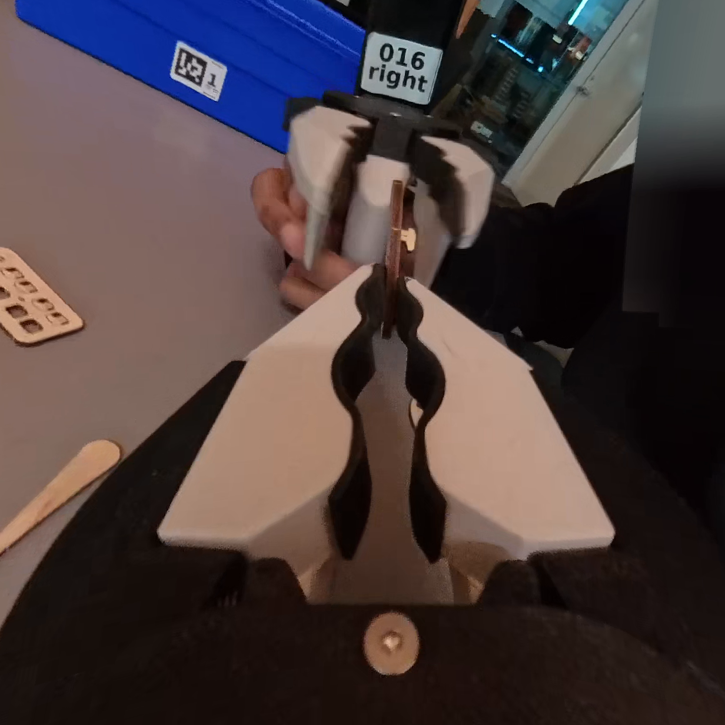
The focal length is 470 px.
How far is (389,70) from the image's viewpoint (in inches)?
9.37

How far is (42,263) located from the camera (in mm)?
224

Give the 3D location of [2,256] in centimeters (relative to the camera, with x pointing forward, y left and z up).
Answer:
(21.2, 15.2, 4.7)

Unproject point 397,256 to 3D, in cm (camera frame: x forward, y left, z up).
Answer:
(13.1, -1.0, 3.1)

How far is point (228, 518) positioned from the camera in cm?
7.1

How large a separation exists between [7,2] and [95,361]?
0.379 meters

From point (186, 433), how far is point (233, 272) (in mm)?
213

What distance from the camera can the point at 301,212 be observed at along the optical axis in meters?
0.221

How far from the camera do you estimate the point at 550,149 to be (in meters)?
3.508

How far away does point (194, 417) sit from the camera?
8.7 centimetres

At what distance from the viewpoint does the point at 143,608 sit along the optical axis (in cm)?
6.2

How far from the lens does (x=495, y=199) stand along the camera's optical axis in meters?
3.432

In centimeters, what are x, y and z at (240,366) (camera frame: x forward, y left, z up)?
(9.7, 2.4, 0.0)

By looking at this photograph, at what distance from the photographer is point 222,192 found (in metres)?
0.336

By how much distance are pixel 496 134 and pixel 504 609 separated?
4935 millimetres
